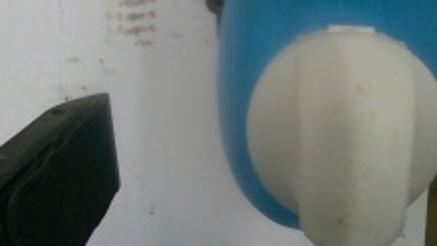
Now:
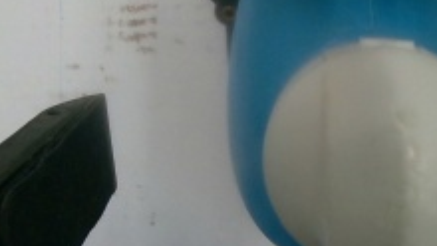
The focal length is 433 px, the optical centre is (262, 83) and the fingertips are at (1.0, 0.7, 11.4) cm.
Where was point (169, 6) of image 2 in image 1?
[167, 1]
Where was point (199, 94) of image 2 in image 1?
[197, 86]
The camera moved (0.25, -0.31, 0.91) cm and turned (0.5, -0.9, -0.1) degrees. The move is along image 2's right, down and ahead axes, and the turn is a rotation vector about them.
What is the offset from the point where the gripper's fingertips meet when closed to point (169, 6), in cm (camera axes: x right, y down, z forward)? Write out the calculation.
Match in image 1: (167, 1)
Lens distortion: small
With the camera's turn undone = (167, 1) rotated by (-0.5, 0.9, 0.1) degrees = (174, 5)
Shift in x = 174 - 169 = 5 px, too small to triangulate
Estimated depth ≈ 33.3 cm
Right of the camera = (x - centre x) × depth / focal length = (169 - 262) × 33.3 / 433 = -7.2 cm
Down from the camera = (y - centre y) × depth / focal length = (6 - 83) × 33.3 / 433 = -5.9 cm
From the fingertips = (right, down, depth) - fingertips = (-7.2, -5.9, 33.3) - (1.0, 0.7, 11.4) = (-8.2, -6.6, 21.9) cm
Would the fingertips close on that exact spot? no
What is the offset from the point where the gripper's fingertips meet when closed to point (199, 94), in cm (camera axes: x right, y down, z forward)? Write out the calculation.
Match in image 1: (197, 86)
Lens distortion: small
With the camera's turn undone = (197, 86) rotated by (-0.5, 0.9, 0.1) degrees = (204, 90)
Shift in x = 204 - 199 = 5 px, too small to triangulate
Estimated depth ≈ 33.5 cm
Right of the camera = (x - centre x) × depth / focal length = (199 - 262) × 33.5 / 433 = -4.9 cm
Down from the camera = (y - centre y) × depth / focal length = (94 - 83) × 33.5 / 433 = 0.9 cm
From the fingertips = (right, down, depth) - fingertips = (-4.9, 0.9, 33.5) - (1.0, 0.7, 11.4) = (-5.9, 0.2, 22.1) cm
Would the fingertips close on that exact spot? no
